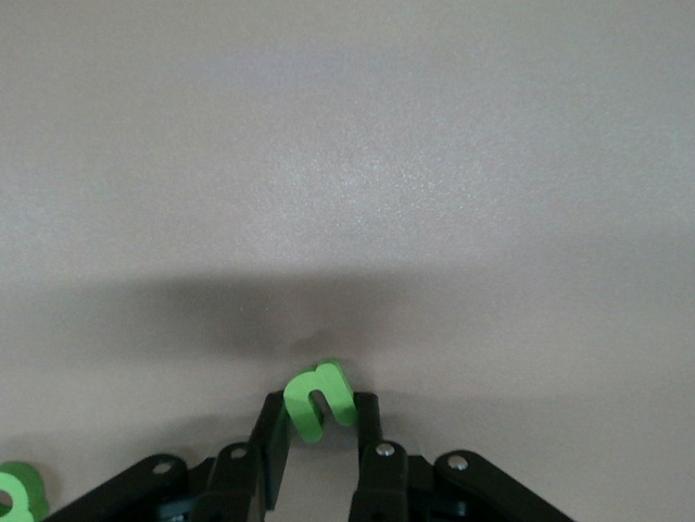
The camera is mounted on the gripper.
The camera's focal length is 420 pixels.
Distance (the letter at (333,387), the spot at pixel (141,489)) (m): 0.06
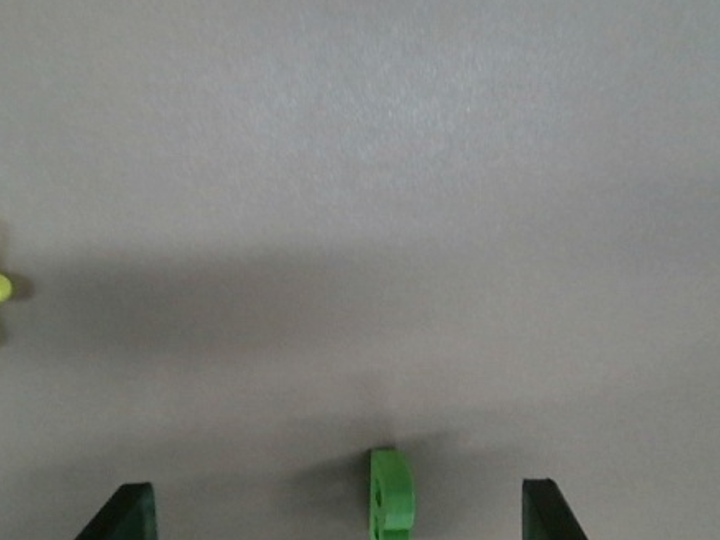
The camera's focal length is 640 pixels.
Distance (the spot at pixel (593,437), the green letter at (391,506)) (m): 0.08
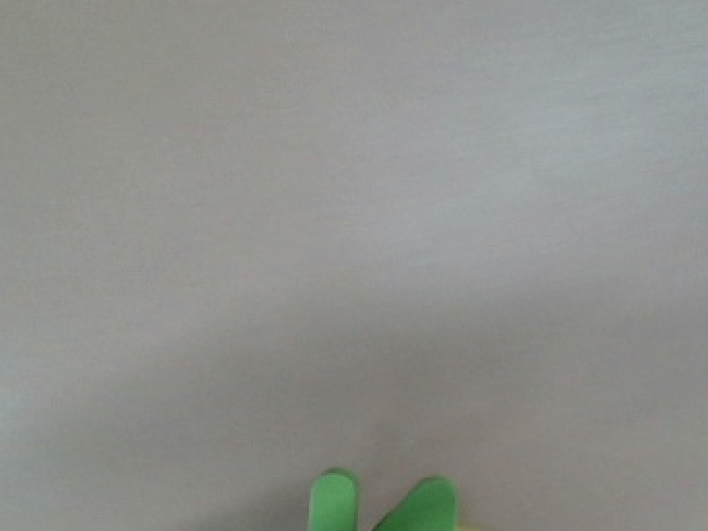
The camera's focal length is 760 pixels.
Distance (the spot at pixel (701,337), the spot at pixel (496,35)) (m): 0.12
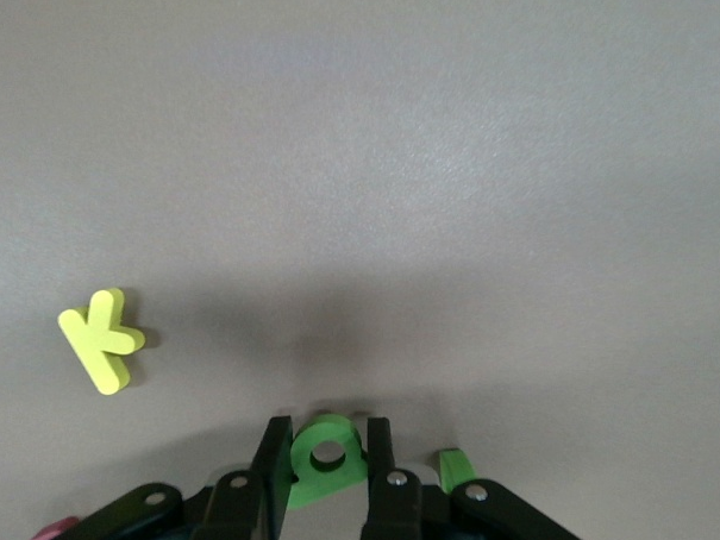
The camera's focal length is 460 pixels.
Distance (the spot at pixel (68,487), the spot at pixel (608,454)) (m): 0.21
